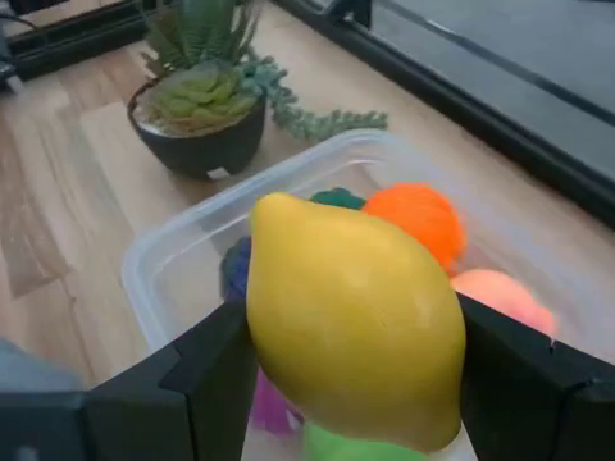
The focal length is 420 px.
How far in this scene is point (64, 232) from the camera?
1.020 ft

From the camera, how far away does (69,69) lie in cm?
46.0

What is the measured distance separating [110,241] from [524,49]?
229.7 centimetres

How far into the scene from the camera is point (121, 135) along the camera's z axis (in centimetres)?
38.0

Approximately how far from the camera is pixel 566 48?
2010mm

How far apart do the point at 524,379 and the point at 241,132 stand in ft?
0.848

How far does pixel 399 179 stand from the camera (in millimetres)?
249

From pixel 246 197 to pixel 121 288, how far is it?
0.386 feet

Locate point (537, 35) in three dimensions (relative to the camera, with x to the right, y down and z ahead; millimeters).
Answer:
(1170, -993, 2101)

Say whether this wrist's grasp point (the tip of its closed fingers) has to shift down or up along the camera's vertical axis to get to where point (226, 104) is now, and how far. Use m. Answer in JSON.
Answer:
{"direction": "up", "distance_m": 0.105}

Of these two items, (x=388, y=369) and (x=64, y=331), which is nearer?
(x=388, y=369)

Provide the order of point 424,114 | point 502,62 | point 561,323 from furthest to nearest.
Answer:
point 502,62 → point 424,114 → point 561,323

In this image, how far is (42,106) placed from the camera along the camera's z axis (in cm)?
41.7

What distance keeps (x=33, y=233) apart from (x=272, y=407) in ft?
0.785

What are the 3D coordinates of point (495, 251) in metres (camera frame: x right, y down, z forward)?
(0.123, 0.014, 0.272)

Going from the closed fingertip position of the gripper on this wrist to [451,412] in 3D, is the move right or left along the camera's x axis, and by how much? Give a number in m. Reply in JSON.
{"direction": "right", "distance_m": 0.018}

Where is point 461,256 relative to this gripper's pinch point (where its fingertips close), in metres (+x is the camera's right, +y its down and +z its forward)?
(0.091, -0.002, 0.163)

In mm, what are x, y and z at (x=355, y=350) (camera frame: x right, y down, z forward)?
(8, 20, 71)

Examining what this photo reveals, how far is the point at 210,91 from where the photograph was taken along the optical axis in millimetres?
276

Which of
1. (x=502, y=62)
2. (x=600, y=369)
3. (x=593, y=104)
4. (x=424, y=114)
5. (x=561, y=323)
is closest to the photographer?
(x=600, y=369)

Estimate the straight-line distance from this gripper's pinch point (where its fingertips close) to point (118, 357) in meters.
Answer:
0.192

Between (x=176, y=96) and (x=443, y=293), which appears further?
(x=176, y=96)

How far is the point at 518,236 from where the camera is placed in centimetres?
27.9

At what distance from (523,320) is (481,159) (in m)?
0.195

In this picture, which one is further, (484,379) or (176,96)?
(176,96)

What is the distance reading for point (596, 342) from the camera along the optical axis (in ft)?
0.756
